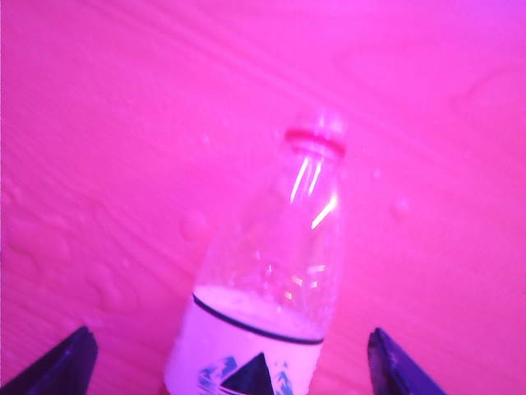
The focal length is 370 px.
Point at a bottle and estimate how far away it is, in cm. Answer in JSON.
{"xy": [247, 275], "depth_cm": 21.1}
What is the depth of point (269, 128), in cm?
22.1
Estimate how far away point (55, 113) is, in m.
0.231
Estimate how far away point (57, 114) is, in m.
0.231
